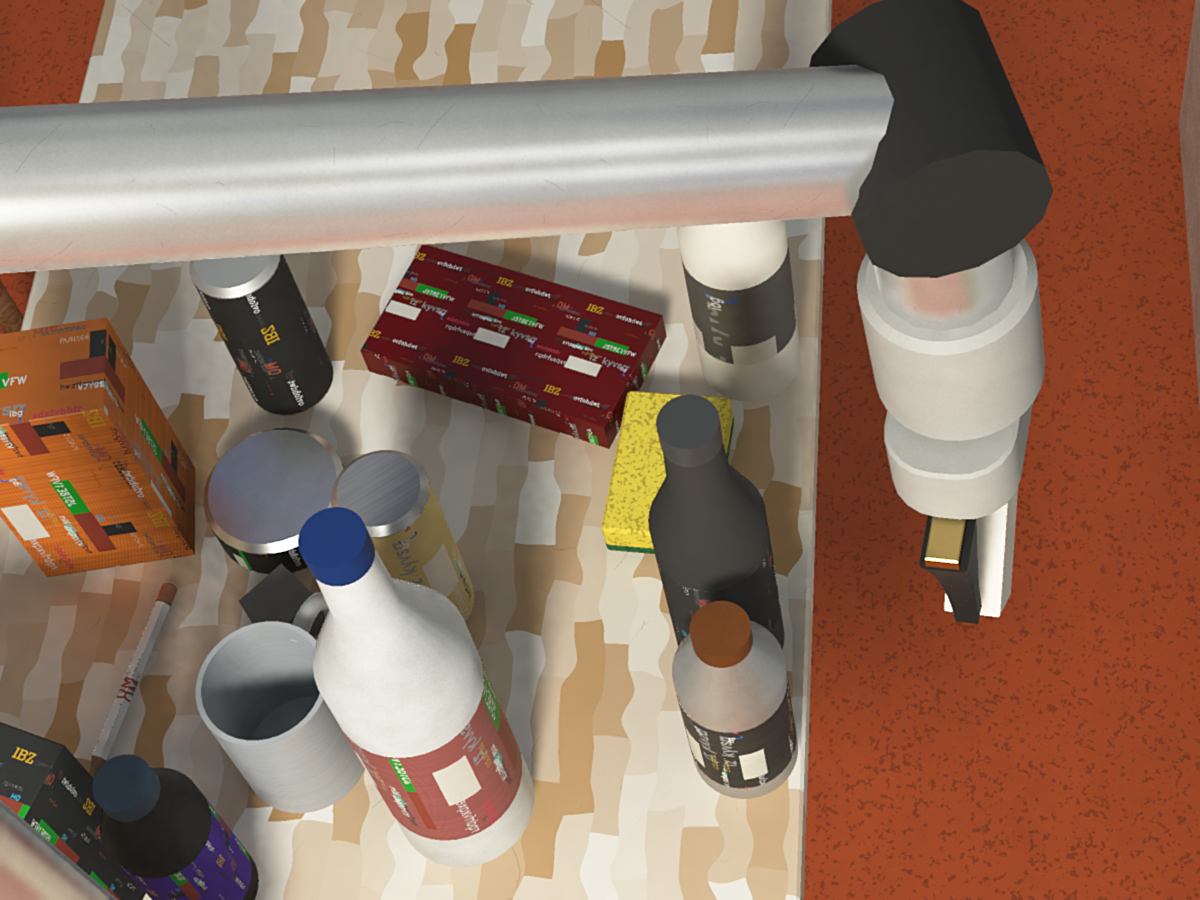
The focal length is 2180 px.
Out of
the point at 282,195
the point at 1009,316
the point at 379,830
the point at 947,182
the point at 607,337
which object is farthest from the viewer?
the point at 607,337

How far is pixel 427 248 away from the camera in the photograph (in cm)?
135.8

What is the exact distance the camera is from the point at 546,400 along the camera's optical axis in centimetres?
128.8

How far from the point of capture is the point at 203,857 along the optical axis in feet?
3.62

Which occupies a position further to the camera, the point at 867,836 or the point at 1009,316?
the point at 867,836

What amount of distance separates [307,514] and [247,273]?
0.14 metres

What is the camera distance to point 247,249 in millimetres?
575

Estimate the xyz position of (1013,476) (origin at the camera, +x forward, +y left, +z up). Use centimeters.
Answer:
(73.5, -13.9, -0.9)

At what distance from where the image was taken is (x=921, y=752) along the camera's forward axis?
2172mm

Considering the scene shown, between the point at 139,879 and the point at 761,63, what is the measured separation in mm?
666

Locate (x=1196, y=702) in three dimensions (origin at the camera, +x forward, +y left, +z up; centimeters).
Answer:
(215.8, -59.1, -25.0)

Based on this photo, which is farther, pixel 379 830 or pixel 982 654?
pixel 982 654

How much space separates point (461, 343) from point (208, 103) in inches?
29.50

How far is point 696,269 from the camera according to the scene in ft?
3.93

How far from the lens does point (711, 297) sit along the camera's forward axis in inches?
47.70

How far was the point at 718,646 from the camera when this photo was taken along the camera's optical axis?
105.3cm

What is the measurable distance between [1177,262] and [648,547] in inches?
53.46
